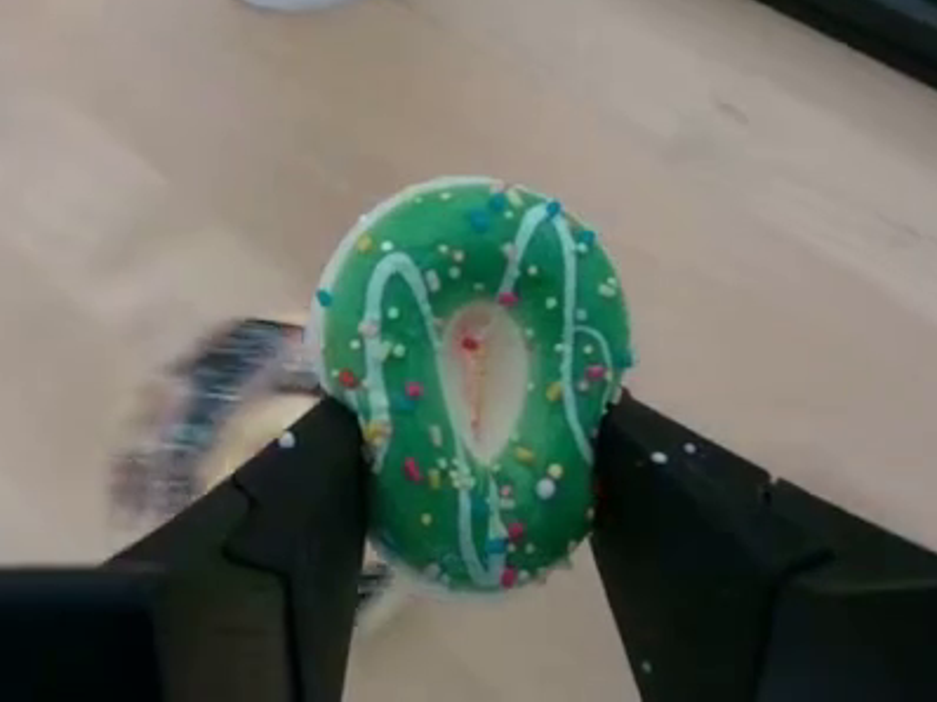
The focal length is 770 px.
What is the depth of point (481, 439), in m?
0.092
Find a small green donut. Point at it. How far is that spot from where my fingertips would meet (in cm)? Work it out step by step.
Where the fingertips would meet: pixel (476, 417), depth ≈ 10.9 cm
Small green donut: pixel (472, 323), depth ≈ 9.4 cm
Ahead = object depth - fingertip depth = 9.4 - 10.9 = -1.5 cm
Right of the fingertips ≈ -0.2 cm
Down from the fingertips ≈ -1.4 cm
Straight-line distance = sqrt(ahead^2 + right^2 + down^2) = sqrt((-1.5)^2 + (-0.2)^2 + (-1.4)^2) = 2.1 cm
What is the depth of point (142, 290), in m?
0.234
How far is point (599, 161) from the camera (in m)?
0.223
